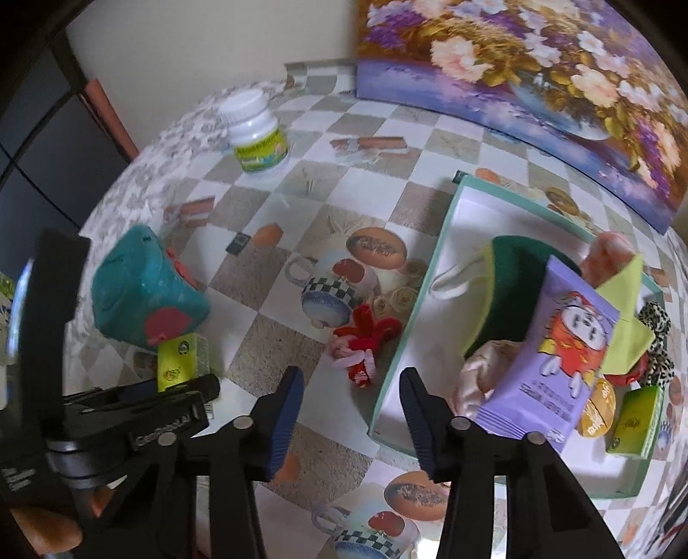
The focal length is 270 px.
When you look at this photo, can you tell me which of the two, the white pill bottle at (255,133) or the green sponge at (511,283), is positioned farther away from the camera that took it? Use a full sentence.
From the camera's viewpoint, the farther of the white pill bottle at (255,133) and the green sponge at (511,283) is the white pill bottle.
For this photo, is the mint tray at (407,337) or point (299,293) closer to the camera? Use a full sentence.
Between the mint tray at (407,337) and point (299,293), the lens is nearest to the mint tray at (407,337).
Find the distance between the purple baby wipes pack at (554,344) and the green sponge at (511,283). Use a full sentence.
The distance separating the purple baby wipes pack at (554,344) and the green sponge at (511,283) is roughly 56 mm.
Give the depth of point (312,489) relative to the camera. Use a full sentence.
From the look of it, point (312,489) is 154 mm from the camera.
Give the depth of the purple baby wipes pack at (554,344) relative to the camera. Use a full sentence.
The purple baby wipes pack at (554,344) sits 97 mm from the camera.
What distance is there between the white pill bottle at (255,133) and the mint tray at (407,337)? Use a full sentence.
A straight line from the white pill bottle at (255,133) to the mint tray at (407,337) would be 238 mm long.
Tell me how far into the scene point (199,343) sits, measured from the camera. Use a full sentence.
Along the camera's viewing axis, point (199,343) is 173 mm out.
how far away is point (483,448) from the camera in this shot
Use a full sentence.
In this image, the depth of point (483,448) is roughly 61 mm.
